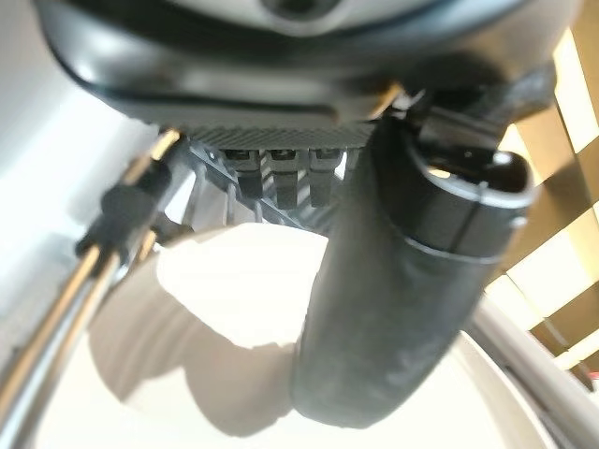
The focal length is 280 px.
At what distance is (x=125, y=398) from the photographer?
102mm

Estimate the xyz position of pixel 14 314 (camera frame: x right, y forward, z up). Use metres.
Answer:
(-0.111, 0.105, -0.029)

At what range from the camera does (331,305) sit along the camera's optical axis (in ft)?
0.227

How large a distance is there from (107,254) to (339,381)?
0.080 meters

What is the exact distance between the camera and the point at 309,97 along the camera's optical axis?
0.170 feet

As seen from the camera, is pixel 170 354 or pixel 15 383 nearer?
pixel 15 383

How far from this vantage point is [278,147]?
3.37 inches

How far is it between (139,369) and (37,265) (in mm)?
73

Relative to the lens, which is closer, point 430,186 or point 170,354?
point 430,186

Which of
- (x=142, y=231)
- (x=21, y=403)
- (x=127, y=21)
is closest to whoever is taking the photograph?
(x=127, y=21)

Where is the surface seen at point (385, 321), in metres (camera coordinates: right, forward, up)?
(0.016, 0.062, -0.019)

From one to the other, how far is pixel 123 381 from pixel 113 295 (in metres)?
0.032

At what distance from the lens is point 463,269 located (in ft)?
0.172

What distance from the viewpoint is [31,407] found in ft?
0.241

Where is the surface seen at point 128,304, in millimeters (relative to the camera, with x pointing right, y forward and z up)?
(-73, 113, -27)

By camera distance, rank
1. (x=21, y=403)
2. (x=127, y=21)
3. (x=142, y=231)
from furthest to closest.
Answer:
(x=142, y=231), (x=21, y=403), (x=127, y=21)

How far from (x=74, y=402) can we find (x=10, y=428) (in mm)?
26

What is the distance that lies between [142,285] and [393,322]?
10.4cm

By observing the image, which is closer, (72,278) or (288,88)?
(288,88)

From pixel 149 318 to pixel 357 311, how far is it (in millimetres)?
93

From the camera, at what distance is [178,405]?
4.27 inches

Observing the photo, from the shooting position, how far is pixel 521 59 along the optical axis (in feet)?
0.149

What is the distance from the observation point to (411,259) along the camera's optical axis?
0.052 m
